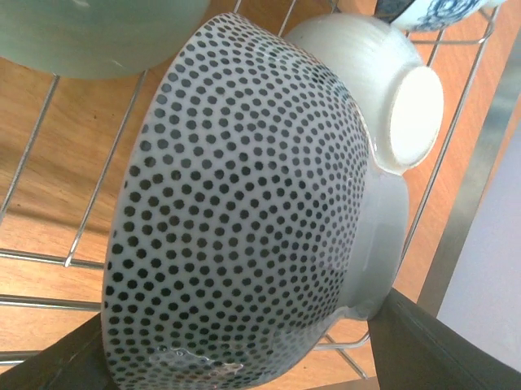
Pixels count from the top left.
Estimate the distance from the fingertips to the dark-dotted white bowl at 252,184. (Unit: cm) 4.9
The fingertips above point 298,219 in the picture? no
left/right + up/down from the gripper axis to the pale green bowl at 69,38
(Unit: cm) 8.6 left; 7.2 up
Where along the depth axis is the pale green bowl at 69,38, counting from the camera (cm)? 14.3
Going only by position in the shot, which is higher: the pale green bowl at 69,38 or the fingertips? the pale green bowl at 69,38
